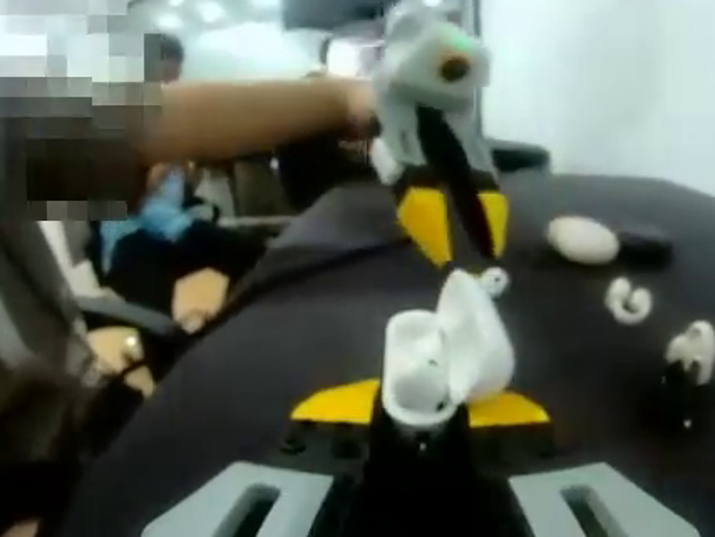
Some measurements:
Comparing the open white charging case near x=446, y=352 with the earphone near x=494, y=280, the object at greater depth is the earphone.
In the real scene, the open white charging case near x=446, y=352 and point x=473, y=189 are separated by 159 mm, point to point.
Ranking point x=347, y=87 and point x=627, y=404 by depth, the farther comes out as point x=347, y=87.
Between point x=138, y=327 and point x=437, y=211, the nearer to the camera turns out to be point x=437, y=211.
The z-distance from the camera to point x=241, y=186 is 2429 mm.
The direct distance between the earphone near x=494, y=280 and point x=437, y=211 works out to 55 mm.
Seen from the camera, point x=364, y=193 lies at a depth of 517 mm.
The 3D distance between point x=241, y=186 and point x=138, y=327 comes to 2131 mm.
